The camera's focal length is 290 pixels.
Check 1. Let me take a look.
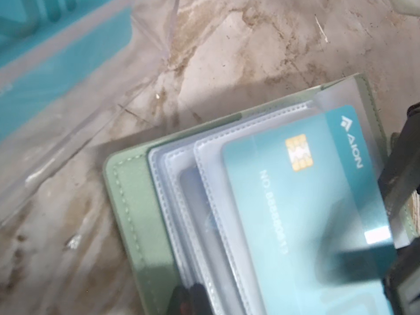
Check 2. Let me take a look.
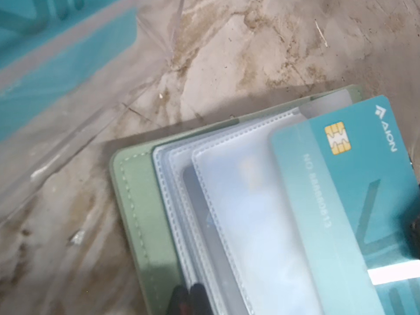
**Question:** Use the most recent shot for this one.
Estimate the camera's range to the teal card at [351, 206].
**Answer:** roughly 11.9cm

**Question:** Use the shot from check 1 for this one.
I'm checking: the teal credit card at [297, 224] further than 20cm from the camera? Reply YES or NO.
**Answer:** NO

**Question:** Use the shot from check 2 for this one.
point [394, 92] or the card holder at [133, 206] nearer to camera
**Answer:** the card holder at [133, 206]

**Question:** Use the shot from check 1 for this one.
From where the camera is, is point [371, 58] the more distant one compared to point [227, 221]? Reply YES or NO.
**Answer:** YES

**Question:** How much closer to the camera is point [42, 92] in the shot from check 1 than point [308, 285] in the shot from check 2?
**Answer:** 2.7cm

